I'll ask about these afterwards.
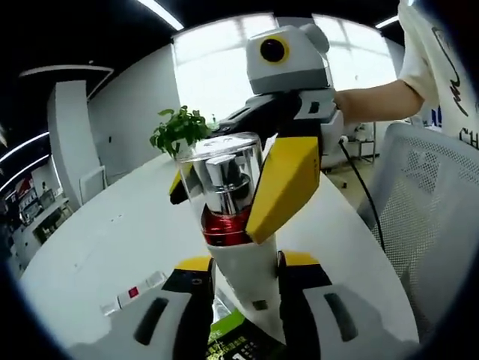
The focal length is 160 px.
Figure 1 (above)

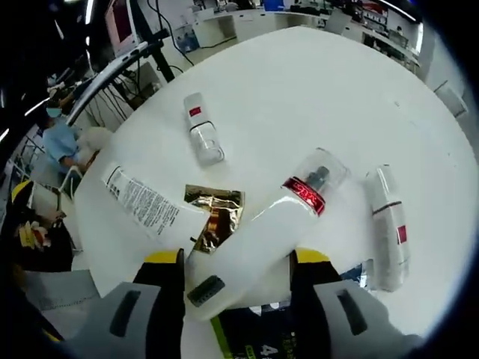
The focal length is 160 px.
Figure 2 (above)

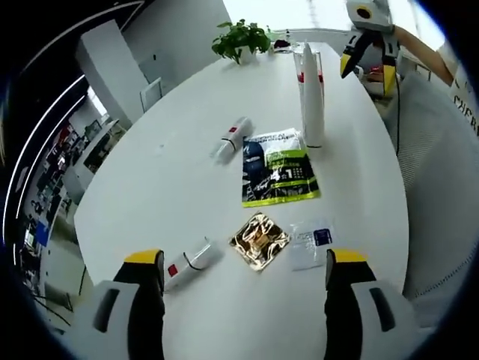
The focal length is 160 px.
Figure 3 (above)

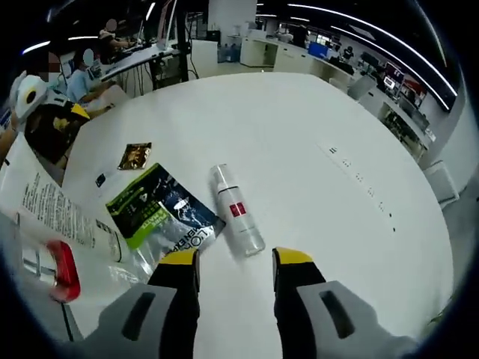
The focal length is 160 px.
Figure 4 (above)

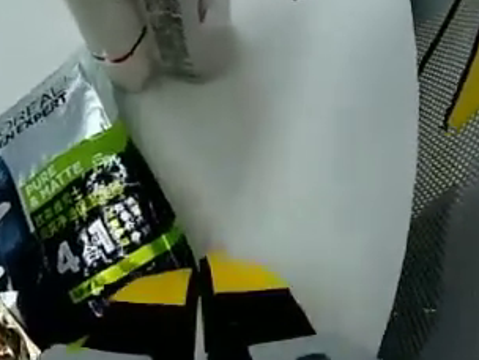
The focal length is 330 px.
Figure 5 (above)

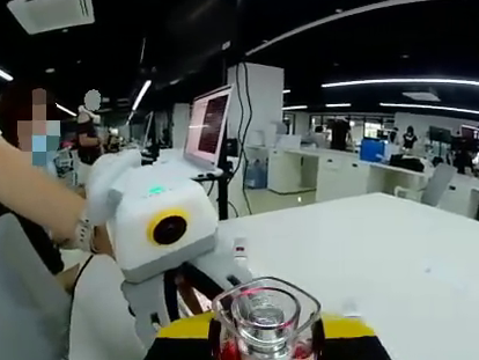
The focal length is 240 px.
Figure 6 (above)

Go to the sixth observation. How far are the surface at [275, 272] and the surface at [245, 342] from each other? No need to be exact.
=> It's about 34 centimeters.
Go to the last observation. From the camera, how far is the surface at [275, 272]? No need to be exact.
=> The camera is 40 centimeters from the surface at [275, 272].
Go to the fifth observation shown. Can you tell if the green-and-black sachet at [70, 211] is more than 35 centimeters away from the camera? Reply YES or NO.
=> NO
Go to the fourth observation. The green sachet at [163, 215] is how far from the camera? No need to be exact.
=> The camera is 19 centimeters from the green sachet at [163, 215].
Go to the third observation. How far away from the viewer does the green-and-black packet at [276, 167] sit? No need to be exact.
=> Estimated at 26 centimeters.
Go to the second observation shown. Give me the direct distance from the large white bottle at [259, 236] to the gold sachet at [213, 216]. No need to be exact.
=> I get 6 centimeters.
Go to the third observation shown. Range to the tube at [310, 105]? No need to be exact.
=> It's about 17 centimeters away.
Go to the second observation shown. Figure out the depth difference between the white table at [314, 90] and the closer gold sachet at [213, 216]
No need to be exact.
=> Approximately 6 centimeters.
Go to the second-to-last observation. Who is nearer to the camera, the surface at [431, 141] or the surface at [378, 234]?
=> It's the surface at [378, 234].
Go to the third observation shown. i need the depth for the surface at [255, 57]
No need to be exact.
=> Around 82 centimeters.
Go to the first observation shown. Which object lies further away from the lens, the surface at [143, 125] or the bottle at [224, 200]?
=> The surface at [143, 125].
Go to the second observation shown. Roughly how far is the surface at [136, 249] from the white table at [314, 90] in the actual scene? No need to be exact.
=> Just about 34 centimeters.
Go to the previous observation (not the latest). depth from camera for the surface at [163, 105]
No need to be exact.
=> Maybe 18 centimeters.
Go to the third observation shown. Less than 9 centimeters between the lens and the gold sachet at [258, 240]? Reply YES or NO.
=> NO
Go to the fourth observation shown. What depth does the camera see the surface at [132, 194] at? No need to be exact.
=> It's roughly 20 centimeters from the lens.
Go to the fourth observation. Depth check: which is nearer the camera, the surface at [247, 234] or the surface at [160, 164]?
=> The surface at [247, 234] is closer.
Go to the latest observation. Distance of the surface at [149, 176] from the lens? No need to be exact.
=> Around 15 centimeters.
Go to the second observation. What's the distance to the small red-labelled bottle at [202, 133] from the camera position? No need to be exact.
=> Roughly 17 centimeters from the viewpoint.
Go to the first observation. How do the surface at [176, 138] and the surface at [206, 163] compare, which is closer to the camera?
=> The surface at [206, 163] is nearer the lens.
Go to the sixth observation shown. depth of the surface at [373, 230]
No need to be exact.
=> I'd say 57 centimeters.
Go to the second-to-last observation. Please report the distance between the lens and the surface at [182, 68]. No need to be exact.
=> Maybe 17 centimeters.
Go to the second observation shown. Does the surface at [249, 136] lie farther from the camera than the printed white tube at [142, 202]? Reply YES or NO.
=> YES
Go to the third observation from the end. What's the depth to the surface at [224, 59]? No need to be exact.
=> About 289 centimeters from the camera.
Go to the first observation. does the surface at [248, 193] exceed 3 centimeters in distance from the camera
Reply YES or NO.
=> YES
